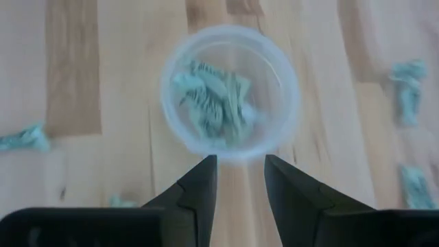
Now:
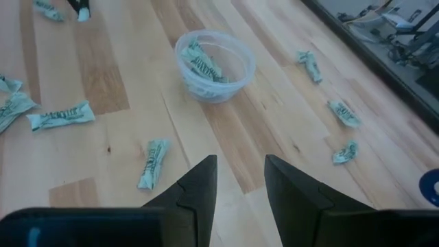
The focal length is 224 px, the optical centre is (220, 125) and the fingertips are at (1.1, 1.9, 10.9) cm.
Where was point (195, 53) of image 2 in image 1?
[196, 81]
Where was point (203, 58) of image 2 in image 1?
[209, 87]
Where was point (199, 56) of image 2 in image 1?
[201, 86]
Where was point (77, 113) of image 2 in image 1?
[24, 140]
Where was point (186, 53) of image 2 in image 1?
[182, 80]
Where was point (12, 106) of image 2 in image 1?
out of view
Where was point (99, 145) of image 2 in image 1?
[52, 185]
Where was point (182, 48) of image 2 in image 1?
[176, 72]
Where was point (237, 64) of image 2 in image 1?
[274, 83]
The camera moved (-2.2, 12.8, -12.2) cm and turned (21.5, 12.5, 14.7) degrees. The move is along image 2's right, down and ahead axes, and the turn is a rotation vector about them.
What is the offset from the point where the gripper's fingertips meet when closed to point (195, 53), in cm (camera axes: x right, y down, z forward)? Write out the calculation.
In image 1: (196, 81)
Lens distortion: small
Corrected for the turn = (196, 81) rotated by (-21.5, -12.5, -14.7) degrees = (144, 180)
Parallax in y = 180 - 53 = 127 px
Pixels from centre = 180 - 125 = 55 px
Depth = (focal length * move down - pixels from centre * move ahead) / parallax = (224 * 12.8 - 55 * (-12.2)) / 127 = (2867.2 - (-671)) / 127 = 3538.2 / 127 = 27.9 cm
Right of the camera = (x - centre x) * depth / focal length = (195 - 220) * 27.9 / 224 = -3.1 cm
Down from the camera = (y - centre y) * depth / focal length = (53 - 125) * 27.9 / 224 = -9.0 cm
Offset = (right, down, depth) - fingertips = (-3.1, -9.0, 27.9) - (1.1, 1.9, 10.9) = (-4.2, -10.9, 17.0) cm
Between the fingers? no
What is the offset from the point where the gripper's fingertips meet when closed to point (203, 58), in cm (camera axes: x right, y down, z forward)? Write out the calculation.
In image 1: (209, 87)
Lens distortion: small
Corrected for the turn = (209, 87) rotated by (-21.5, -12.5, -14.7) degrees = (160, 183)
Parallax in y = 183 - 58 = 125 px
Pixels from centre = 183 - 125 = 58 px
Depth = (focal length * move down - pixels from centre * move ahead) / parallax = (224 * 12.8 - 58 * (-12.2)) / 125 = (2867.2 - (-707.6)) / 125 = 3574.8 / 125 = 28.6 cm
Right of the camera = (x - centre x) * depth / focal length = (203 - 220) * 28.6 / 224 = -2.2 cm
Down from the camera = (y - centre y) * depth / focal length = (58 - 125) * 28.6 / 224 = -8.6 cm
Offset = (right, down, depth) - fingertips = (-2.2, -8.6, 28.6) - (1.1, 1.9, 10.9) = (-3.3, -10.5, 17.7) cm
Between the fingers? no
